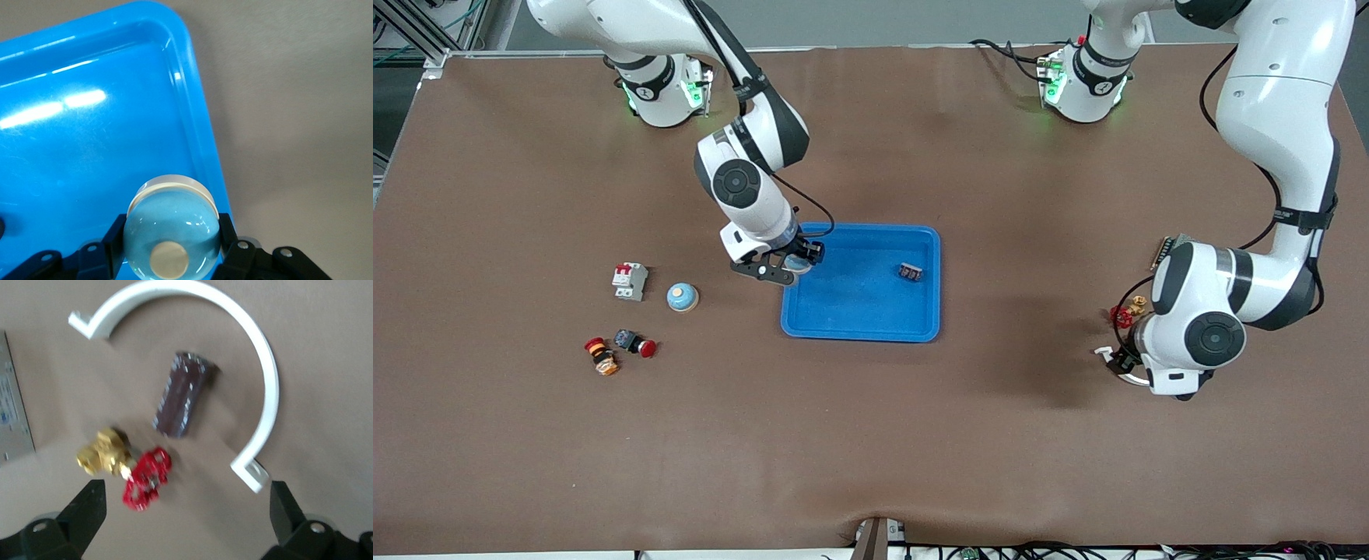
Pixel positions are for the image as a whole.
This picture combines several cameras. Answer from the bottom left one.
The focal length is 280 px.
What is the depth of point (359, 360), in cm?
18.7
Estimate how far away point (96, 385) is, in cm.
25.5
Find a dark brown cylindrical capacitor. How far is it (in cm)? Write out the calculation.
Location: (183, 394)
Edges: (160, 431), (200, 356)
Apparent size = sqrt((200 - 160)**2 + (431 - 356)**2) = 85 px
Actual size ~ 6.4 cm
Distance from the camera = focal length * actual size / apparent size = 280 * 6.4 / 85 = 21.1 cm
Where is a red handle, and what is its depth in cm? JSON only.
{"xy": [145, 477], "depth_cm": 20.7}
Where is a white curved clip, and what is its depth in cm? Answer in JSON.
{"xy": [271, 383], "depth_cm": 18.5}
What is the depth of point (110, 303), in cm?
20.9
